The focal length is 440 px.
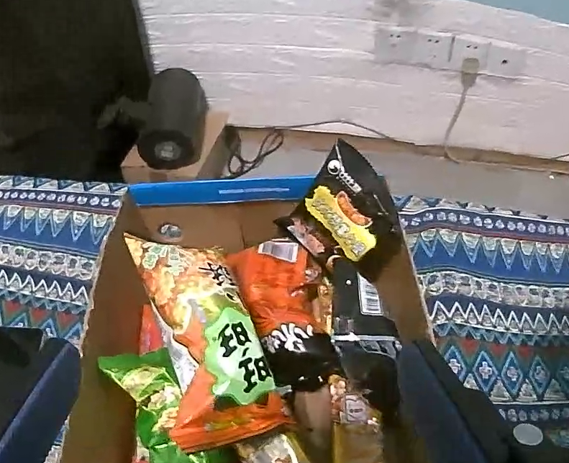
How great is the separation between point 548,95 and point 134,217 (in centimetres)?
97.3

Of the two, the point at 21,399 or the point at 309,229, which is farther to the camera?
the point at 309,229

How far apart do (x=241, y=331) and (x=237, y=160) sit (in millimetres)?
842

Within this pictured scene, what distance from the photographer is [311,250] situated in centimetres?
37.1

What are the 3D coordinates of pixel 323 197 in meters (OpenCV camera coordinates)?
(0.030, -0.026, 0.339)

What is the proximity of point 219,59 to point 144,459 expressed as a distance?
859mm

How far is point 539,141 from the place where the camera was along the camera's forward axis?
99.5 cm

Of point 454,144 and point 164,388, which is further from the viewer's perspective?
point 454,144

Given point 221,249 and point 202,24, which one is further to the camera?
point 202,24

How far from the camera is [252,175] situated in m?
1.031

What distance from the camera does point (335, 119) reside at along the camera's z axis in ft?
3.417

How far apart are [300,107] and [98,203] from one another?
663 mm

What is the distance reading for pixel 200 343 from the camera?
24.8 cm

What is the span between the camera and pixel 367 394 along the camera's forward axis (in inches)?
11.44

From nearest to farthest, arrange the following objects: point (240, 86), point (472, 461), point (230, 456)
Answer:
point (472, 461), point (230, 456), point (240, 86)

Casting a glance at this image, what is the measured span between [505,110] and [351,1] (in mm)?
455

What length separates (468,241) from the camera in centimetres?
43.7

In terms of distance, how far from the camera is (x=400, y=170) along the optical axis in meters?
1.046

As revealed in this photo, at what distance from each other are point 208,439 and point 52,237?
0.339 metres

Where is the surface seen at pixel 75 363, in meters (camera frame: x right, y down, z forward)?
(-0.052, 0.034, 0.099)

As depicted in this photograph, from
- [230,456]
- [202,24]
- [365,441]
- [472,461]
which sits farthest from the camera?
[202,24]

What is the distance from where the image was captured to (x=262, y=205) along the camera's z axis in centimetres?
38.8

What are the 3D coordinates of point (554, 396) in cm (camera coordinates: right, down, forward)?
(26.5, 15.8, 34.8)
